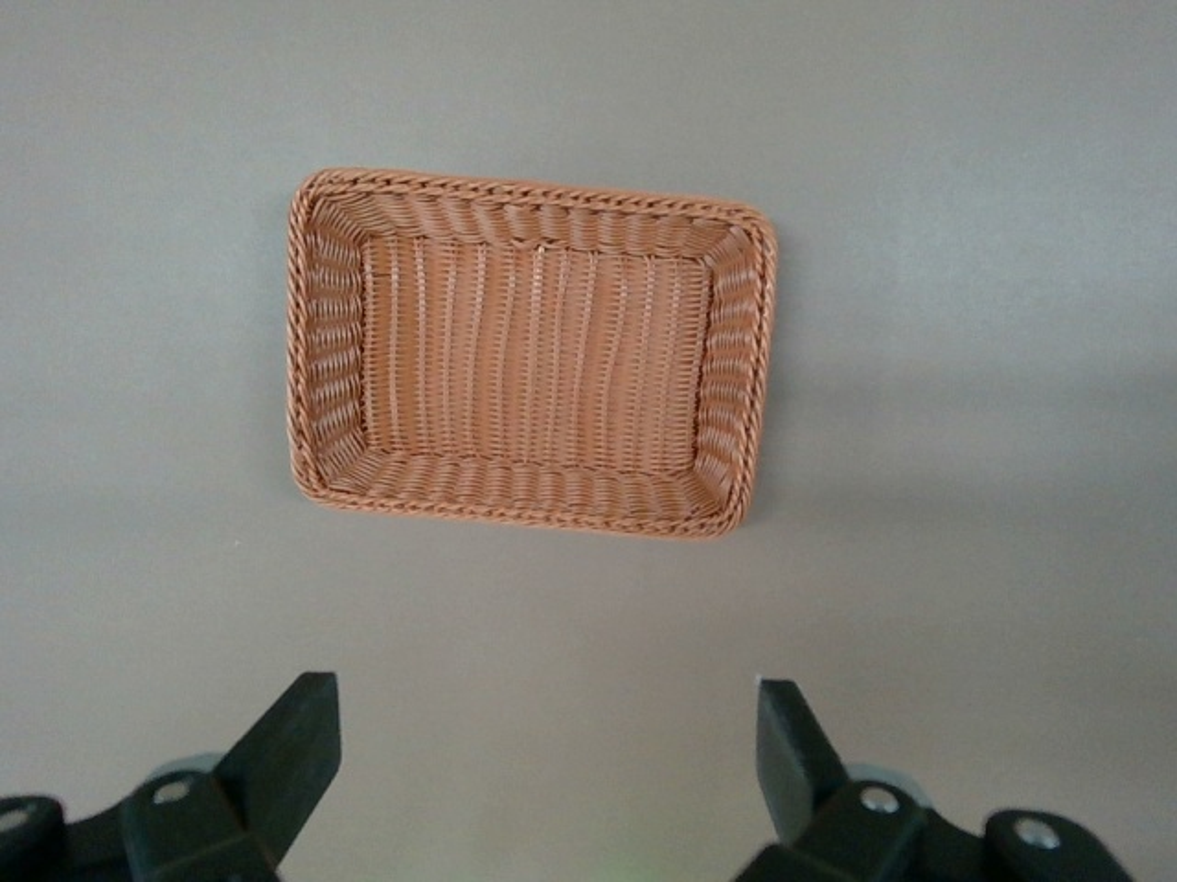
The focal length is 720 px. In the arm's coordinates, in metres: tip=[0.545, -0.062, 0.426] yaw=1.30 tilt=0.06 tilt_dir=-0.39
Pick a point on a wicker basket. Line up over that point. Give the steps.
Wicker basket: at (521, 353)
Where the gripper would land: (585, 449)
Offset right in the picture ≈ -0.050 m
Offset up in the picture ≈ 0.078 m
Picture right, in the arm's axes = (cos(yaw), sin(yaw)) = (cos(1.30), sin(1.30)) = (0.267, 0.964)
Picture up, in the arm's axes = (-sin(yaw), cos(yaw)) = (-0.964, 0.267)
Move = offset right × picture right + offset up × picture up = -0.050 × (0.267, 0.964) + 0.078 × (-0.964, 0.267) = (-0.089, -0.027) m
Goal = tip + move = (0.545, -0.062) + (-0.089, -0.027) = (0.456, -0.089) m
Distance to move = √((-0.089)² + (-0.027)²) = 0.093 m
Lined up before moving (within 0.02 m)? 0.093 ≥ 0.02, so no
